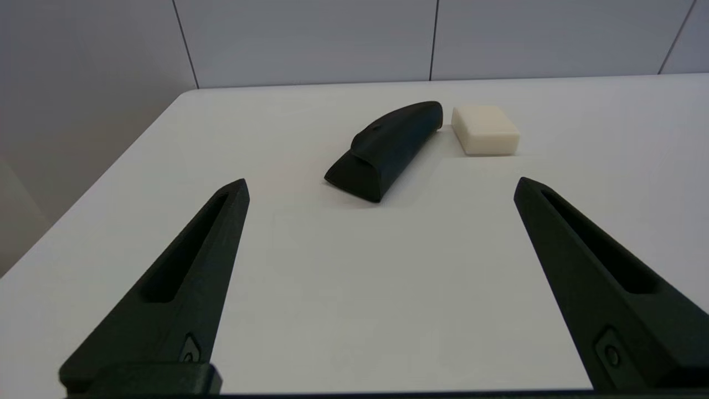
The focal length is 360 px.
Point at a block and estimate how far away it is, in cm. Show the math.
Pixel: (483, 128)
Opposite edges: (453, 130), (517, 130)
Span in pixels = 517 - 453 = 64 px
Real span: about 7.3 cm
Depth = focal length * real span / span in pixels = 360 * 7.3 / 64 = 41.1 cm
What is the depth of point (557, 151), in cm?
42.0
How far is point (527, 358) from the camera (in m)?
0.220
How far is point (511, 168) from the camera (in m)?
0.393
